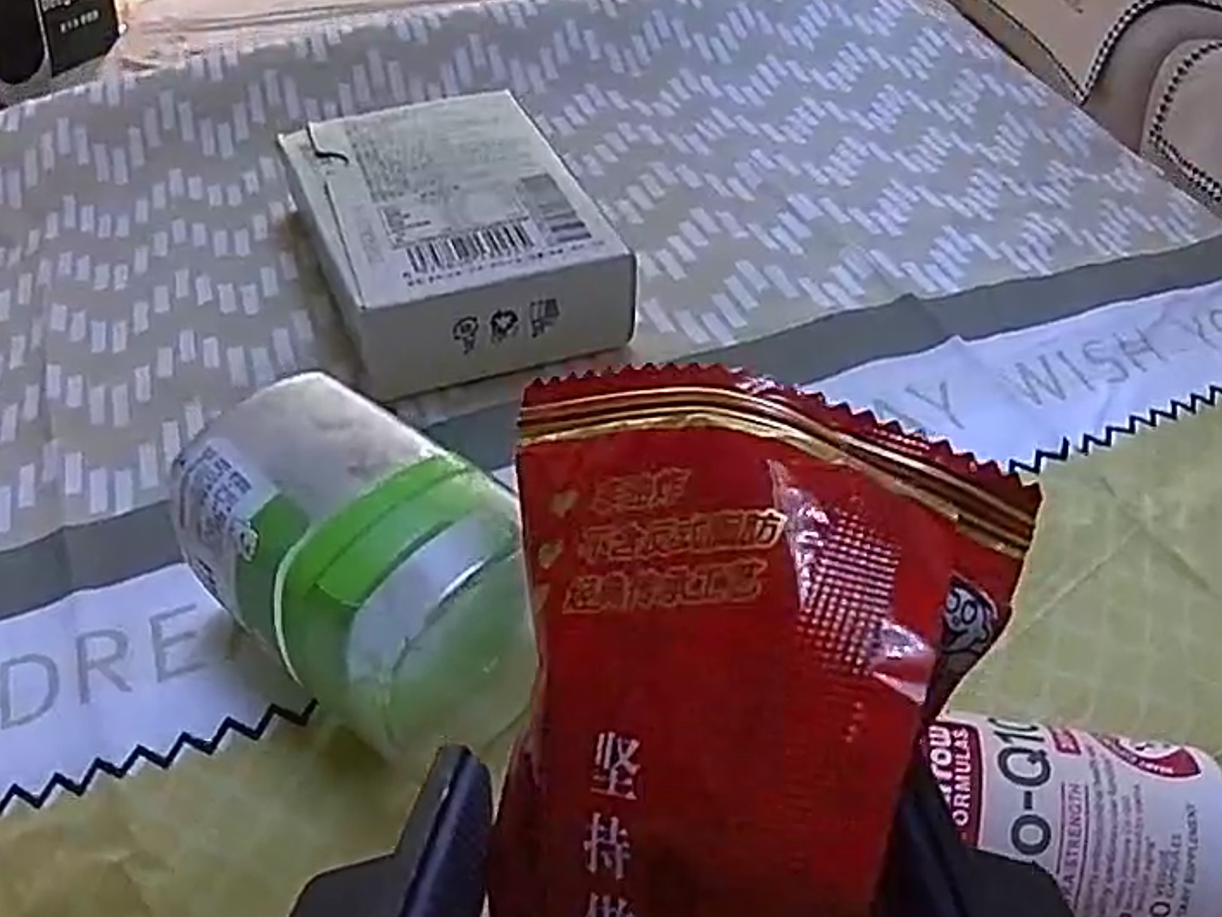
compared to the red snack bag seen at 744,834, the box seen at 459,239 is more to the left in this shot.
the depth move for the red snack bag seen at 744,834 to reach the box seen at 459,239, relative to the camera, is farther
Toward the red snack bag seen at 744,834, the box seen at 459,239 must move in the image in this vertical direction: down.
